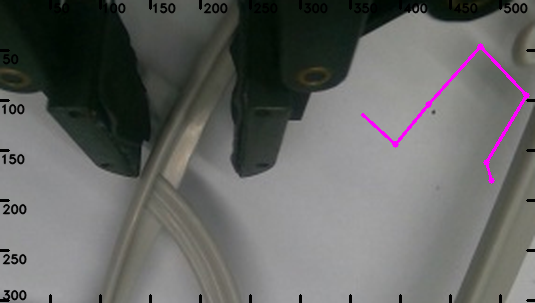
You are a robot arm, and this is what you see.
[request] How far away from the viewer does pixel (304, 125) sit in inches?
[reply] Approx. 4.5 inches.
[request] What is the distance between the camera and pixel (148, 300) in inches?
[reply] Approx. 4.8 inches.
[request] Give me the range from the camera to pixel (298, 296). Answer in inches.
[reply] Approx. 5.0 inches.
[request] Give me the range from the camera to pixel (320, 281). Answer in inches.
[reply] Approx. 5.0 inches.
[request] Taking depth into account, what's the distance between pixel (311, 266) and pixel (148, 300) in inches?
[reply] Approx. 2.0 inches.
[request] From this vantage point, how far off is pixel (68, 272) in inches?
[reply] Approx. 4.6 inches.
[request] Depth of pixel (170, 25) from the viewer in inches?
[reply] Approx. 4.1 inches.
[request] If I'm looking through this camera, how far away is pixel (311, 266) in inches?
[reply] Approx. 4.9 inches.
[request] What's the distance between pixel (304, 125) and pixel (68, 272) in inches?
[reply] Approx. 3.2 inches.
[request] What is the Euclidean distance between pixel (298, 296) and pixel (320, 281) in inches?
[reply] Approx. 0.3 inches.
